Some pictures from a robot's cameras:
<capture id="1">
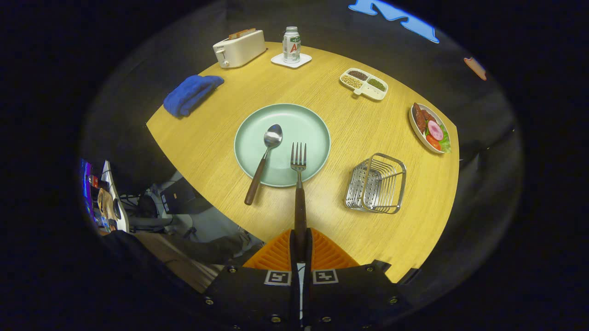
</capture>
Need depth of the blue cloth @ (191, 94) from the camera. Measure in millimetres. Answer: 308
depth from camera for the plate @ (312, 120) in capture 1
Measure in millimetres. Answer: 332
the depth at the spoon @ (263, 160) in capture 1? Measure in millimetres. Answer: 284
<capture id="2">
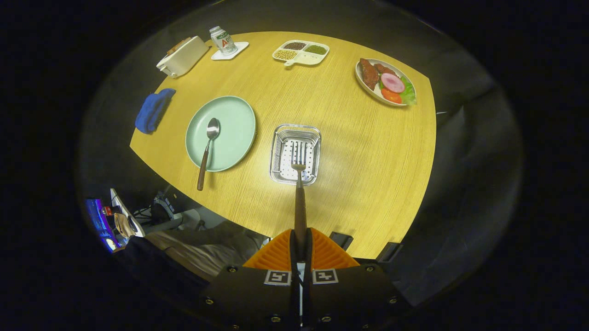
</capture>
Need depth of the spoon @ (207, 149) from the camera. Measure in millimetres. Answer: 312
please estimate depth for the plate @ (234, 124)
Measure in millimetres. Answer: 334
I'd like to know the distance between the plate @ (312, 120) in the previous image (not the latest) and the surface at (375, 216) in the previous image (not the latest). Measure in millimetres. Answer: 289
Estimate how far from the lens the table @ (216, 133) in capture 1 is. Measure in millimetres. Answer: 340
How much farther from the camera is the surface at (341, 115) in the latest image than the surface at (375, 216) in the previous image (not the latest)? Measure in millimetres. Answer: 45
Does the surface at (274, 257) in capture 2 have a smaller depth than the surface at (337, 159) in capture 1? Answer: Yes
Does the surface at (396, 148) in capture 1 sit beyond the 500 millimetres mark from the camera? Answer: No
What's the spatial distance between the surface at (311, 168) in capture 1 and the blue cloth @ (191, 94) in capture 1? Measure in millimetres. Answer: 437
